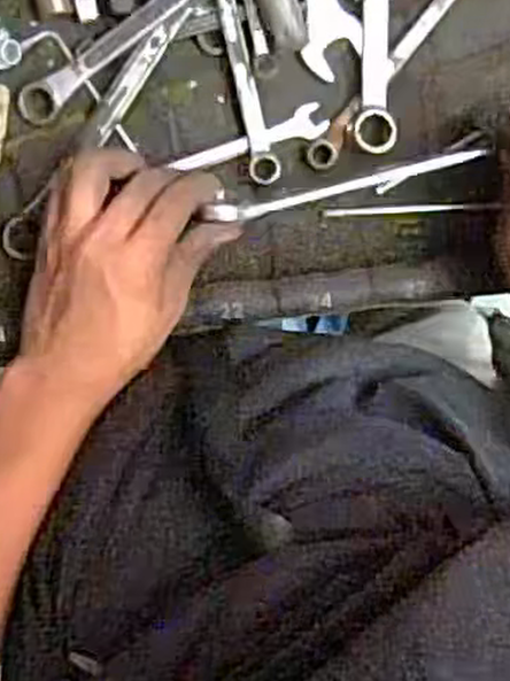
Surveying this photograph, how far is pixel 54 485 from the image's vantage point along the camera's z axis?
464mm

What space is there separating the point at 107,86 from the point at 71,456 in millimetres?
211

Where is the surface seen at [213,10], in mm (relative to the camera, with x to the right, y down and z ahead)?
(-25, -194, 503)

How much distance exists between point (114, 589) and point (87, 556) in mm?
31

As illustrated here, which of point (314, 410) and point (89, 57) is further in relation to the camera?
point (89, 57)

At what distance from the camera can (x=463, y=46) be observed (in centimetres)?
51.9

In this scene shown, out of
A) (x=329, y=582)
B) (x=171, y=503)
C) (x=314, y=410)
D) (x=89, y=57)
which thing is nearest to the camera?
(x=329, y=582)

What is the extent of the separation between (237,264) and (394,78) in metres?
0.150

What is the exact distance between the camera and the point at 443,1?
0.511 meters

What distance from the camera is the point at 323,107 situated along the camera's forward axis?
0.523 meters

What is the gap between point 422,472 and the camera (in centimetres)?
41.4

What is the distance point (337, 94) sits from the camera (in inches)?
20.53

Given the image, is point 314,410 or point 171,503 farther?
point 314,410

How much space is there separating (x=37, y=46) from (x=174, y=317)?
0.178m

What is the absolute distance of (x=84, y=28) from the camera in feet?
1.665

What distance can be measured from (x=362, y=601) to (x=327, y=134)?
29.9 cm

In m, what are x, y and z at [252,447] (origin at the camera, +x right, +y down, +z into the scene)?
(-0.001, 0.049, 0.419)

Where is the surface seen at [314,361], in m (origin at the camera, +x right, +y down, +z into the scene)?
(0.034, 0.011, 0.502)

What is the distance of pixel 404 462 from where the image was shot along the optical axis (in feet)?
1.381

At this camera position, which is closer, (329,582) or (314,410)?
(329,582)

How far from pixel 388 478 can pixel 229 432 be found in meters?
0.078

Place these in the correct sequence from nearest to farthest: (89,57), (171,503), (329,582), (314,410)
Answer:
(329,582) → (171,503) → (314,410) → (89,57)

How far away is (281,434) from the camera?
0.431 meters
